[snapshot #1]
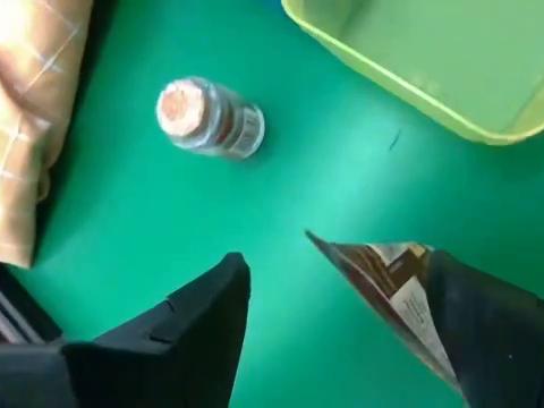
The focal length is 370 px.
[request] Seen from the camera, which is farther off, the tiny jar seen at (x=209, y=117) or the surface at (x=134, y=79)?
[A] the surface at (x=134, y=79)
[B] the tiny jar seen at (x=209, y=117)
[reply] A
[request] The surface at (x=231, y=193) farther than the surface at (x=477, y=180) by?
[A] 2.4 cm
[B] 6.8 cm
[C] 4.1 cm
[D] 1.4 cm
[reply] B
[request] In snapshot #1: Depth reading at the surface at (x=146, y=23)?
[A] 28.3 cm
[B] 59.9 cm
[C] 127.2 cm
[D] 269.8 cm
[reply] A
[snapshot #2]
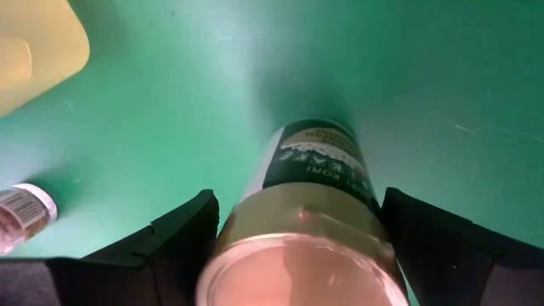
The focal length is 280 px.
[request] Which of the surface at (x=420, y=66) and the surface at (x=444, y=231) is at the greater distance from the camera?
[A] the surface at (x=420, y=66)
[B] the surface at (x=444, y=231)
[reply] A
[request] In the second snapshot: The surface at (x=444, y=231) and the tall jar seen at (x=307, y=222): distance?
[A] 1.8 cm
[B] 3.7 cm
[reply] B
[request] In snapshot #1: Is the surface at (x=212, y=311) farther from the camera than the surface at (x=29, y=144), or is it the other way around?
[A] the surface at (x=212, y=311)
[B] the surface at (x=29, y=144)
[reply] B
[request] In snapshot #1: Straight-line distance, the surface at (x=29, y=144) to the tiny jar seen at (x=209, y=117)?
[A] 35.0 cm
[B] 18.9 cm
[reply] B
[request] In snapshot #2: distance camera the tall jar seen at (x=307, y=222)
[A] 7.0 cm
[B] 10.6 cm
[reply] A
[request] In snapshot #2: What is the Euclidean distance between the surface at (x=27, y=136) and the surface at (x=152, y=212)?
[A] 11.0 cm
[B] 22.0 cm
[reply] A
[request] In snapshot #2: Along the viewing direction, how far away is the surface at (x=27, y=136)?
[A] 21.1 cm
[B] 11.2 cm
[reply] A
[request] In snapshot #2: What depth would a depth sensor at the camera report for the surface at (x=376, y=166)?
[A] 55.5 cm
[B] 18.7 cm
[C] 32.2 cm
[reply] B
